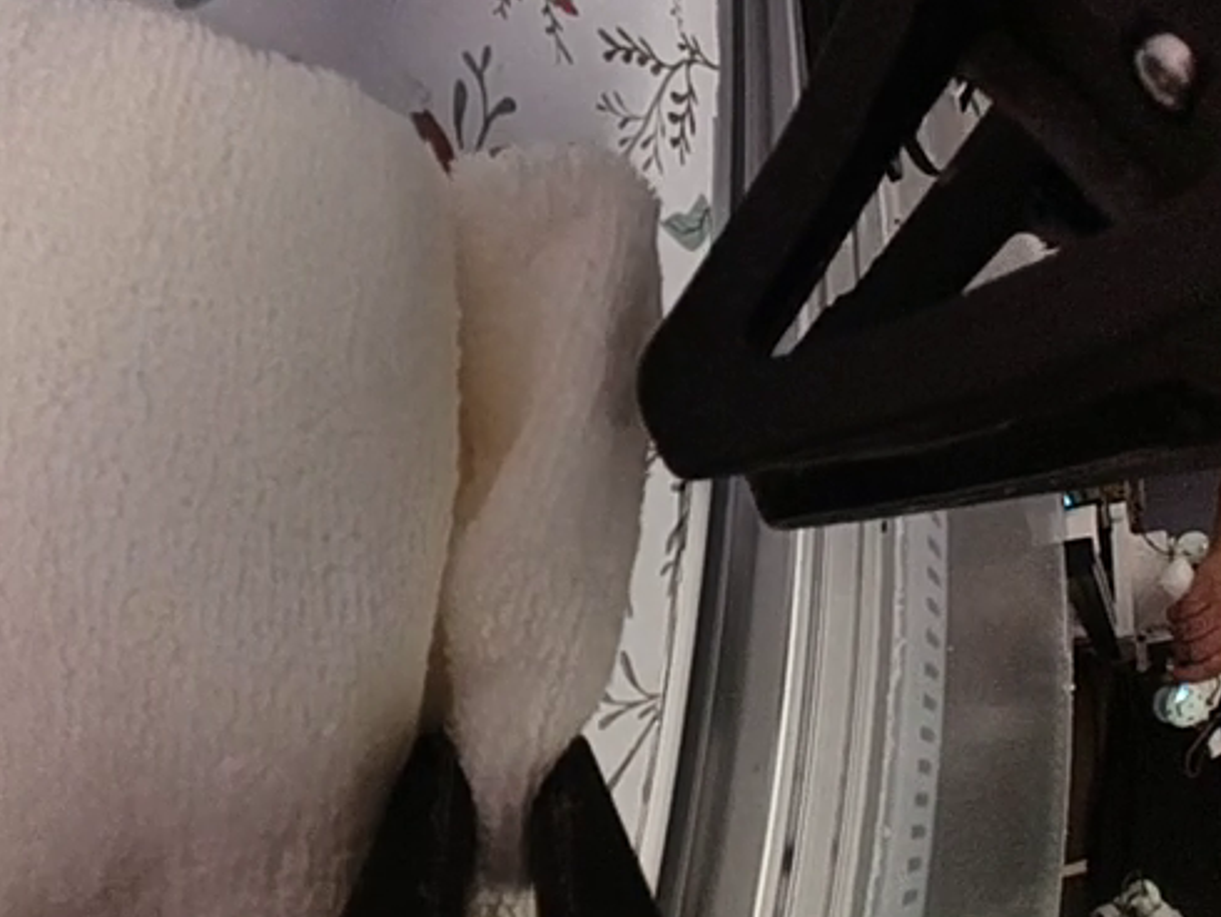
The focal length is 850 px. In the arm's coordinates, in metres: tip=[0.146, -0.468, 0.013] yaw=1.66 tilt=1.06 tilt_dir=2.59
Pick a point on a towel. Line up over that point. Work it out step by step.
Towel: at (170, 437)
Going straight down, the gripper lands at: (449, 761)
Gap right in the picture ≈ -0.041 m
Gap up in the picture ≈ 0.036 m
Picture right, in the arm's axes = (cos(yaw), sin(yaw)) = (cos(1.66), sin(1.66)) = (-0.089, 0.996)
Picture up, in the arm's axes = (-sin(yaw), cos(yaw)) = (-0.996, -0.089)
Move = gap right × picture right + gap up × picture up = -0.041 × (-0.089, 0.996) + 0.036 × (-0.996, -0.089) = (-0.032, -0.044) m
Target = tip + move = (0.146, -0.468) + (-0.032, -0.044) = (0.114, -0.512) m
Length of the move = √((-0.032)² + (-0.044)²) = 0.054 m
Already lined up (within 0.02 m)? 0.054 ≥ 0.02, so no
